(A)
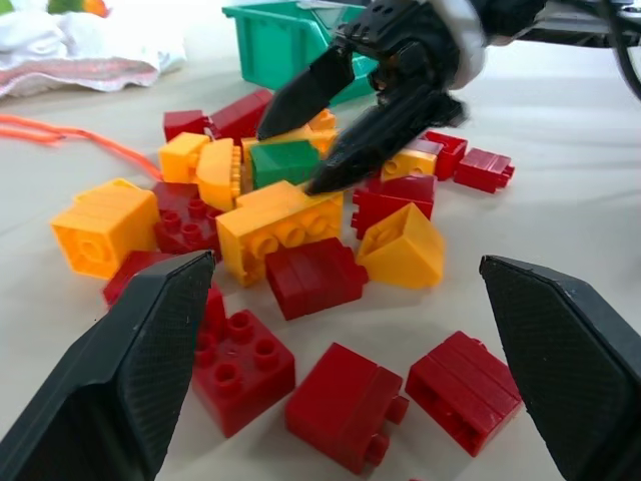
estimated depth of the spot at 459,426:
128mm
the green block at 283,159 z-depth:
232mm
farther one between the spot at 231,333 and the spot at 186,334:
the spot at 231,333
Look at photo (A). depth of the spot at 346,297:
176mm
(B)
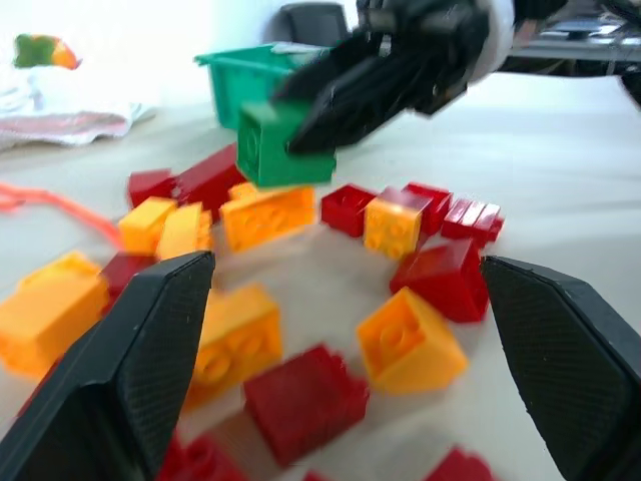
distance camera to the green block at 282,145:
176mm
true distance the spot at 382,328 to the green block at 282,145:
90mm
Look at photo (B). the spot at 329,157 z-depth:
191mm
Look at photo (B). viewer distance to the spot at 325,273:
227mm
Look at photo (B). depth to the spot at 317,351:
157mm
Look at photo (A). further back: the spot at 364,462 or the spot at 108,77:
the spot at 108,77
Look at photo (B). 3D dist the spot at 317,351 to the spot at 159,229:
117mm
